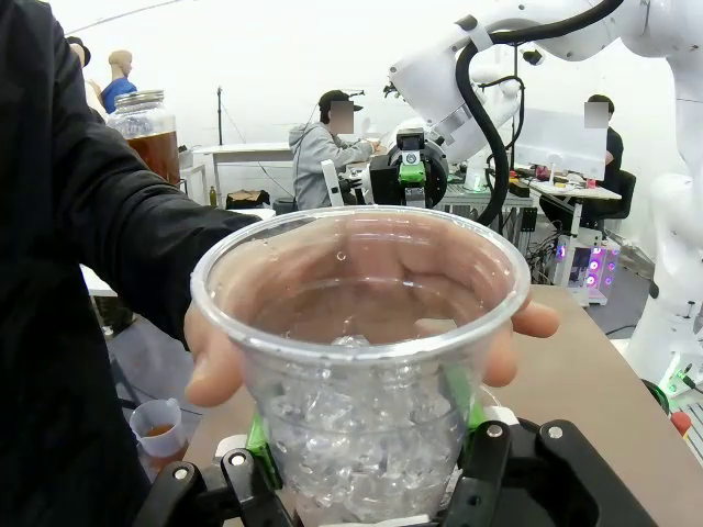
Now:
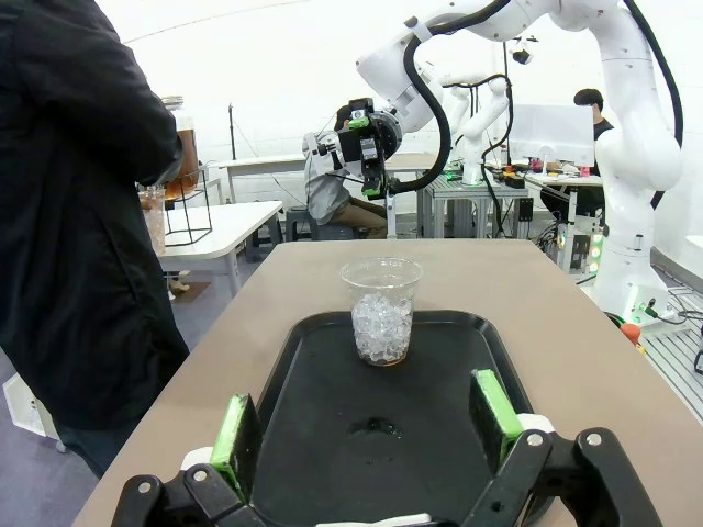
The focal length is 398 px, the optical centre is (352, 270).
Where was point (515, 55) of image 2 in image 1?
[526, 55]
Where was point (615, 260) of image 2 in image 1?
[661, 326]
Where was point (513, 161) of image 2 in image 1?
[516, 166]
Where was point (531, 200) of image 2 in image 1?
[535, 210]
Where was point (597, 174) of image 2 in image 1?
[604, 187]
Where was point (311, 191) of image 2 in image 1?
[301, 189]
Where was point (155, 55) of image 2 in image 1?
[144, 31]
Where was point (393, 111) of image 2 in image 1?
[440, 140]
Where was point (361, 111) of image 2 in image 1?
[416, 153]
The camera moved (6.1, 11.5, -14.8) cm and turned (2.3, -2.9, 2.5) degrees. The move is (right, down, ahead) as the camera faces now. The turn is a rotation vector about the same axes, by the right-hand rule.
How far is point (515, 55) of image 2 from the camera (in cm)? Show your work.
Same point in image 1: (526, 55)
Lens distortion: too large to triangulate
Depth: about 228.9 cm
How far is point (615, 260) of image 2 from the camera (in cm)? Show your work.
Same point in image 1: (661, 326)
Lens distortion: too large to triangulate
Depth: about 67.6 cm
